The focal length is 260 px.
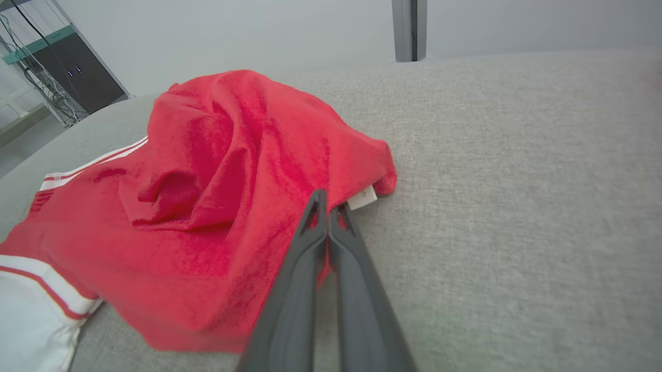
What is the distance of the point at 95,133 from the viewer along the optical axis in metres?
0.350

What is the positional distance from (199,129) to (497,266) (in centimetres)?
15.8

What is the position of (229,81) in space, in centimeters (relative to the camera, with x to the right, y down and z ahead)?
(-6.1, -6.1, 15.1)

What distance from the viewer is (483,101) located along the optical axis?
7.45 inches

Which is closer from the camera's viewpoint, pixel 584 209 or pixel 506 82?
pixel 584 209

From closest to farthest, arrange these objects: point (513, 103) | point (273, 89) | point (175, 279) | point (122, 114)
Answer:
1. point (175, 279)
2. point (273, 89)
3. point (513, 103)
4. point (122, 114)

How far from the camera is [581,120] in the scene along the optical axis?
15.4 cm

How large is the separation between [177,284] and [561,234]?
174 mm

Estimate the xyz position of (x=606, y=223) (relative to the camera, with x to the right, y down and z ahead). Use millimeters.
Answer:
(124, 18, 108)

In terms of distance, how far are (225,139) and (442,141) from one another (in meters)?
0.134

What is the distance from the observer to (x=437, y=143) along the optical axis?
6.54 inches

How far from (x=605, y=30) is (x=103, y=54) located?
129.5 centimetres

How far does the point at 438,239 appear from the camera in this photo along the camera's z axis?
0.398ft

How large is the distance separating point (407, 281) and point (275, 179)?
75mm

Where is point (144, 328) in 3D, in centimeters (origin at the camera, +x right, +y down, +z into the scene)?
(-8.7, 6.8, 11.4)

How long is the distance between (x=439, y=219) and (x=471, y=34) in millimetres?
497

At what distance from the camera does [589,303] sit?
9.1 centimetres

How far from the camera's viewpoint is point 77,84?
153.2 cm

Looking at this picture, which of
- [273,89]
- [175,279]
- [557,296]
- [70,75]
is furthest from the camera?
[70,75]

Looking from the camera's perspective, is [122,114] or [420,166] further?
[122,114]

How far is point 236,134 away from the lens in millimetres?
128

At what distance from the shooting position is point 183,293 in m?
0.109

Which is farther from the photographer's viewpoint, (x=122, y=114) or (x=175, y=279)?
(x=122, y=114)
